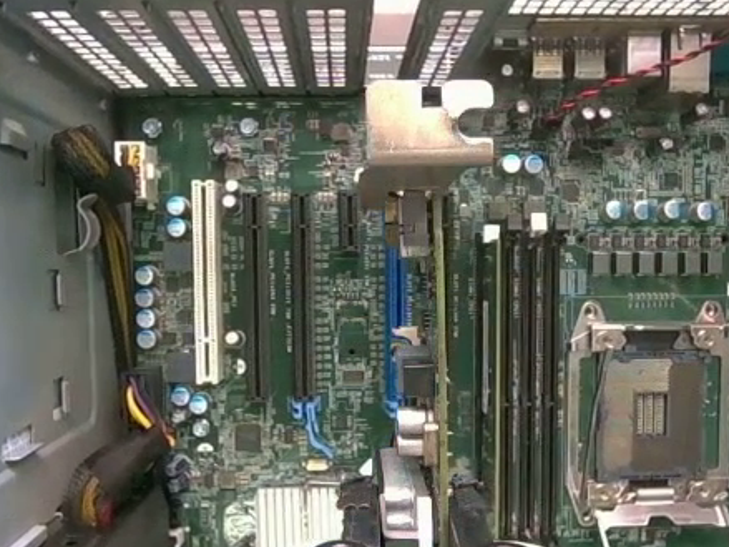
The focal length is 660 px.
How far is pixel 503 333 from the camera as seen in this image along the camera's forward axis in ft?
0.943

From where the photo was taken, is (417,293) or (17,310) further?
(417,293)

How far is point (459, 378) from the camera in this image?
0.947 ft

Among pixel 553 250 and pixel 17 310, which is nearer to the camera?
pixel 17 310

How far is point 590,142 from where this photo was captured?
0.917ft

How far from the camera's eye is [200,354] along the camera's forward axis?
0.897 ft

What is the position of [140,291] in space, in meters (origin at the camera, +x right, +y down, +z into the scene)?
(-0.096, 0.008, 0.280)

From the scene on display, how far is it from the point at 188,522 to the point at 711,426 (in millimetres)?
241

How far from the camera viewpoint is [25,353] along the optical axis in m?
0.207

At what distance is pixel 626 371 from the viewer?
0.290 m

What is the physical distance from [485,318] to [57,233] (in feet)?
0.559

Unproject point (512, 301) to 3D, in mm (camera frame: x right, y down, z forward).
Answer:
(65, 13, 287)

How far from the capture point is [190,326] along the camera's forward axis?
0.286m

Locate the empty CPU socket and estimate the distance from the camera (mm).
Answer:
(650, 418), 291 mm

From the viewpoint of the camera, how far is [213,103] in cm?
28.7

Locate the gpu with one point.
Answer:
[409, 260]

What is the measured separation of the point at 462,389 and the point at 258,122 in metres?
0.148

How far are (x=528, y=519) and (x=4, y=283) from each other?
0.759 ft

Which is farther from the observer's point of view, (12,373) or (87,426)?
(87,426)
